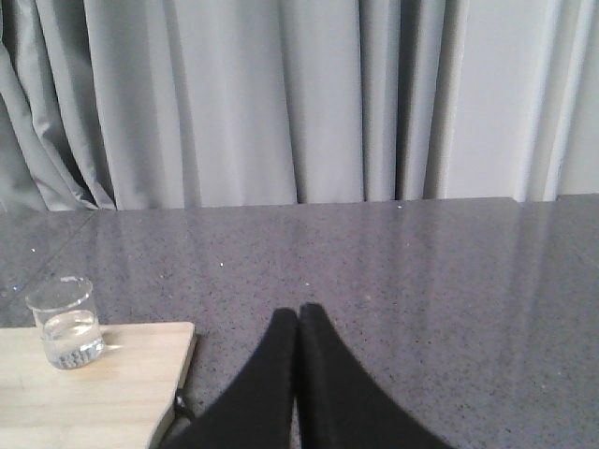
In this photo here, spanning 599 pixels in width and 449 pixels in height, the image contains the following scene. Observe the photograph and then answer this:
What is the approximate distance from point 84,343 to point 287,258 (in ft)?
0.868

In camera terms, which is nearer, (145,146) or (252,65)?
(252,65)

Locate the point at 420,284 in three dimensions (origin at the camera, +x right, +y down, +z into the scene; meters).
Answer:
(0.132, 0.079, 0.518)

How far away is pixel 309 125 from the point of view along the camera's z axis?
712 millimetres

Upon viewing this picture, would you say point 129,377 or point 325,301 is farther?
point 325,301

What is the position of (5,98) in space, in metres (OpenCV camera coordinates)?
(-0.422, -0.165, 0.654)

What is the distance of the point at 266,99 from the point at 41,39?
0.314 meters

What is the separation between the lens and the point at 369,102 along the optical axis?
27.29 inches

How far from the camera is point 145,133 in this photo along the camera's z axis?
28.21 inches

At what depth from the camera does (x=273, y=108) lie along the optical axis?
0.693 metres

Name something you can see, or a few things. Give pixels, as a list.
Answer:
- beaker (65, 322)

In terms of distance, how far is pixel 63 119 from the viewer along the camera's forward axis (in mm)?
675

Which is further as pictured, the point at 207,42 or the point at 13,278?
the point at 207,42

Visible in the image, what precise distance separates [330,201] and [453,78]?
264 mm

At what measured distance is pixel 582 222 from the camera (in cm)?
66.3

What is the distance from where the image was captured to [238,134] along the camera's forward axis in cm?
70.4

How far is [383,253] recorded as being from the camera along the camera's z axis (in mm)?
588

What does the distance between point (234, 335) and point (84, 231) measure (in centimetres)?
35.3
